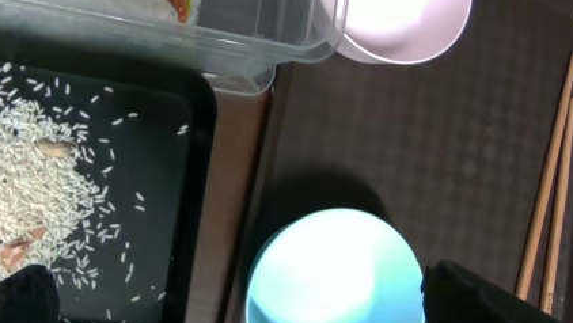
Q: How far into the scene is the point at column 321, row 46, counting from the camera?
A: 221 millimeters
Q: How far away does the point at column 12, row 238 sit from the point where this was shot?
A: 262 millimeters
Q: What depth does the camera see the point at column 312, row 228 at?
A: 326 millimeters
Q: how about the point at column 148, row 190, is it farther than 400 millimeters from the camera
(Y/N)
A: N
